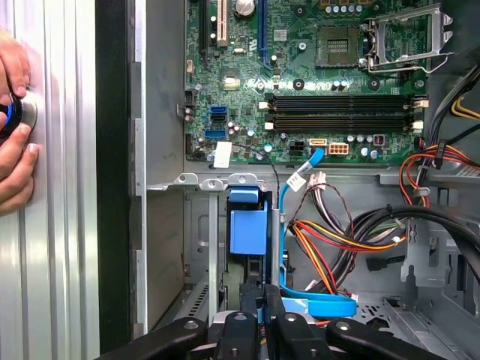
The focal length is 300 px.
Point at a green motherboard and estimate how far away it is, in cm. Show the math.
Position in the image: (280, 85)
Endpoints: (185, 82), (426, 82)
Size in the image = 426 - 185 = 241 px
Actual size ≈ 24.7 cm
Distance from the camera = focal length * actual size / size in the image = 300 * 24.7 / 241 = 30.7 cm
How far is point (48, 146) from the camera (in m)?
0.362
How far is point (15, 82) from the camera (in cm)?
33.7
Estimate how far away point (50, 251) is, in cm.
36.8
